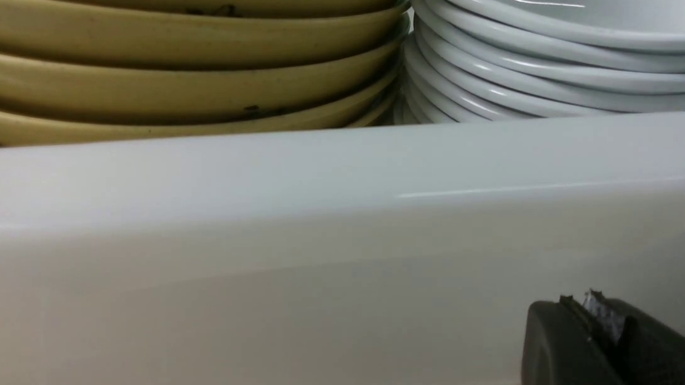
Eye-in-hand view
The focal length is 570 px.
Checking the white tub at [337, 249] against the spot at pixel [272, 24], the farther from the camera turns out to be the spot at pixel [272, 24].
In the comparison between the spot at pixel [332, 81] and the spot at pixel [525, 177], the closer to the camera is the spot at pixel [525, 177].
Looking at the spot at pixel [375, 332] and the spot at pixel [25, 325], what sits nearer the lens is the spot at pixel [25, 325].
